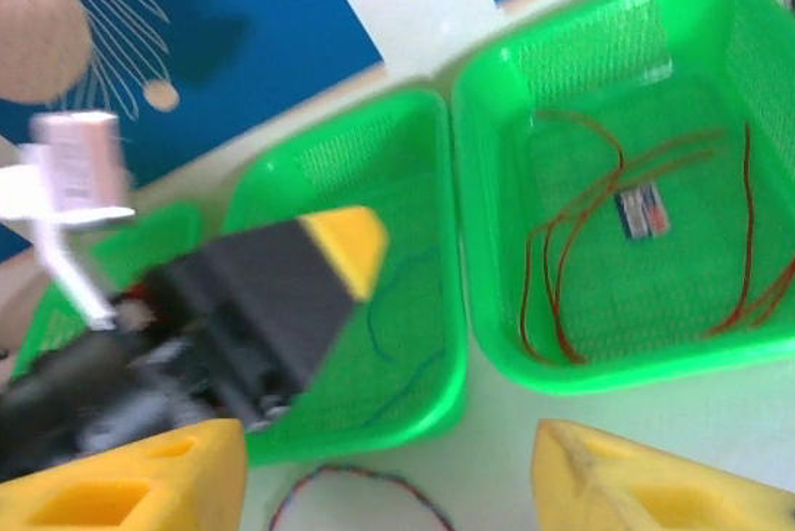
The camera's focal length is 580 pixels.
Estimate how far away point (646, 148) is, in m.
0.52
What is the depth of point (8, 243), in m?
0.77
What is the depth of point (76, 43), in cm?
56.5
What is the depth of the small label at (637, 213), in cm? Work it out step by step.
Physical size ≈ 3.6 cm
Opposite edges: (620, 219), (663, 206)
Size in pixels = √((663 - 620)² + (219 - 206)²) = 45 px
Depth = focal length · physical size / size in pixels = 580 · 3.6 / 45 = 46.4 cm
